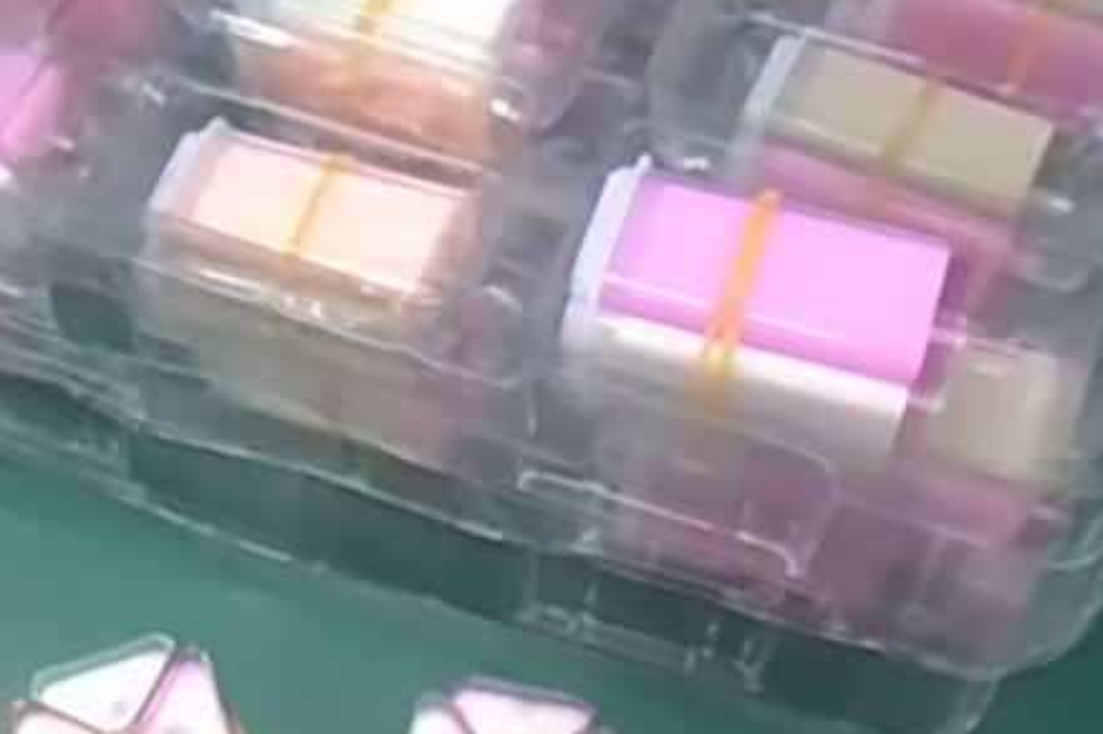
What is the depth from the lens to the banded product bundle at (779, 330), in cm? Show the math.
Edge pixels: (574, 260), (926, 358)
Real size across the line of sight ≈ 5.9 cm
Apparent size = √((926 - 574)² + (358 - 260)²) = 365 px
Focal length ≈ 1690 px
Distance = focal length · real size / apparent size = 1690 · 5.9 / 365 = 27.3 cm
